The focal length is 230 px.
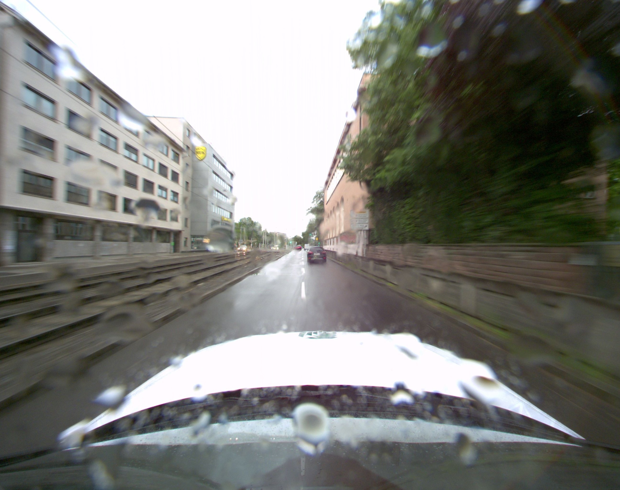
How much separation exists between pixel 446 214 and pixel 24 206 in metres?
26.6

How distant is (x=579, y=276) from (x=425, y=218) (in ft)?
20.2

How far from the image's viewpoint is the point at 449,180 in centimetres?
983

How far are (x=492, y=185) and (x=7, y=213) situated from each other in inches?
1060

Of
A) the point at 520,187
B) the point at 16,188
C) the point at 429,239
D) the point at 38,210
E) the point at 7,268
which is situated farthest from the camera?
the point at 38,210

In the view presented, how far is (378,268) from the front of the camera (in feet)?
32.8

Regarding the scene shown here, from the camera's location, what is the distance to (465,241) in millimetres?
8364

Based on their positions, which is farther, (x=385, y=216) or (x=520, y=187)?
(x=385, y=216)

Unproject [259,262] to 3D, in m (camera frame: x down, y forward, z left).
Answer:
(1.69, 20.92, 4.93)

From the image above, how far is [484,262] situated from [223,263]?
17762 millimetres

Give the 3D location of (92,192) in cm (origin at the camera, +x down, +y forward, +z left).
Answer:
(-470, 2163, 2065)

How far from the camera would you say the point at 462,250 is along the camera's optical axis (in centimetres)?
765

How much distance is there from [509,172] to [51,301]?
41.4ft

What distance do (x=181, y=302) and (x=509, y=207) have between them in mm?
9402

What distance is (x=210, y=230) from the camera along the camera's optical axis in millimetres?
42254

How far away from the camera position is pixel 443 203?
9.14 m

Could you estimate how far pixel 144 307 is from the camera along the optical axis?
5.52 m

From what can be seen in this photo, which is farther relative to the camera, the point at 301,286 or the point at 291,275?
the point at 291,275

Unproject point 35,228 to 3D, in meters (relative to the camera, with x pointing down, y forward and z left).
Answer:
(-1.10, 17.49, 21.00)

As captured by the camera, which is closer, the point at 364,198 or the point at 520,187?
the point at 520,187

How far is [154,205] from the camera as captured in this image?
101 ft

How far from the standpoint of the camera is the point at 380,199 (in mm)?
15561

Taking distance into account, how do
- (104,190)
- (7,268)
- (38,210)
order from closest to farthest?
(7,268) → (38,210) → (104,190)
